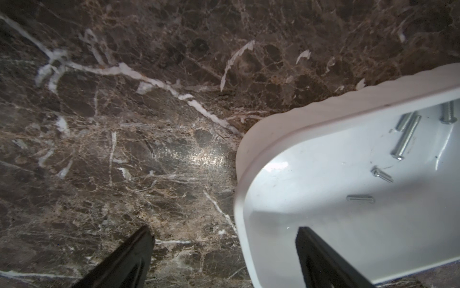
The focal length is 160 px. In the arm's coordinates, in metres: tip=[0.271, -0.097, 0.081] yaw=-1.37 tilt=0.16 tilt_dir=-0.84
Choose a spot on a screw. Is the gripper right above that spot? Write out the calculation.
Screw: pixel (396, 154)
Going straight down, the gripper lands at: (215, 169)
Error right in the image ≈ 0.193 m
Error up in the image ≈ 0.008 m
Image right, in the arm's axes = (cos(yaw), sin(yaw)) = (cos(-1.37), sin(-1.37)) = (0.199, -0.980)
Image up, in the arm's axes = (-sin(yaw), cos(yaw)) = (0.980, 0.199)
Move = error right · image right + error up · image up = 0.193 · (0.199, -0.980) + 0.008 · (0.980, 0.199) = (0.046, -0.188) m
Target = tip + move = (0.271, -0.097) + (0.046, -0.188) = (0.317, -0.285) m
Distance to move = √(0.046² + (-0.188)²) = 0.194 m
Lined up (within 0.02 m)? 0.194 ≥ 0.02, so no
